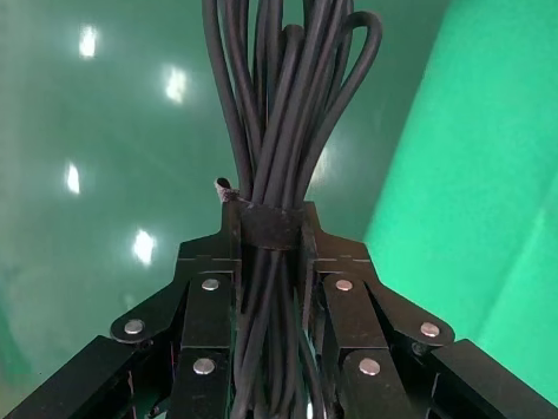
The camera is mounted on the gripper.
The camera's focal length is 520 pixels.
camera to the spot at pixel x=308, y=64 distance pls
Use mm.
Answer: 139
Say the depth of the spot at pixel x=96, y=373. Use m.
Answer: 0.093
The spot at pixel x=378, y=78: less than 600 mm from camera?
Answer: Yes.
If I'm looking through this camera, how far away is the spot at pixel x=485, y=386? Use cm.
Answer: 9.6
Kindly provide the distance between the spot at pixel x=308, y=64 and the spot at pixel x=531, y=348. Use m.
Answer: 0.317
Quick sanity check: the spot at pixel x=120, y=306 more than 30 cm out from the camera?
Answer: Yes.
